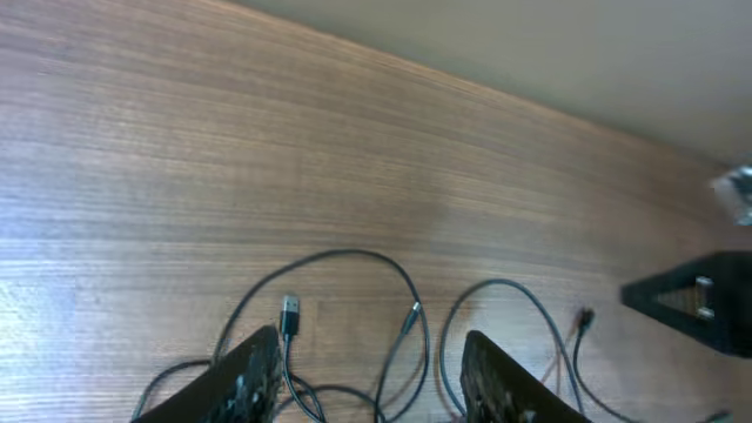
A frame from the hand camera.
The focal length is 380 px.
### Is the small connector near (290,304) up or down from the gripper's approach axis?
down

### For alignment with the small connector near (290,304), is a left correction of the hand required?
yes

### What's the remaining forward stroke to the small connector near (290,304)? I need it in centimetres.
16.8 centimeters

